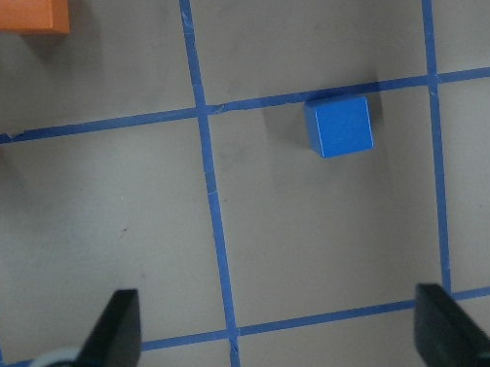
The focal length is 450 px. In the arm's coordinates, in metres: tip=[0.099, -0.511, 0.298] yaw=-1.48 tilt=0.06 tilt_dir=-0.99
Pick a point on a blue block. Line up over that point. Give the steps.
Blue block: at (337, 121)
Where the gripper would land: (238, 172)
Offset right in the image: about 0.089 m
Offset up in the image: about 0.051 m
Image right, in the arm's axes = (cos(yaw), sin(yaw)) = (cos(-1.48), sin(-1.48)) = (0.091, -0.996)
Image up, in the arm's axes = (-sin(yaw), cos(yaw)) = (0.996, 0.091)
Move = offset right * image right + offset up * image up = 0.089 * (0.091, -0.996) + 0.051 * (0.996, 0.091) = (0.059, -0.084) m
New position = tip + move = (0.099, -0.511) + (0.059, -0.084) = (0.158, -0.595) m
Distance to move = sqrt(0.059^2 + (-0.084)^2) = 0.103 m
Lined up before the move (within 0.02 m)? 0.103 >= 0.02, so no
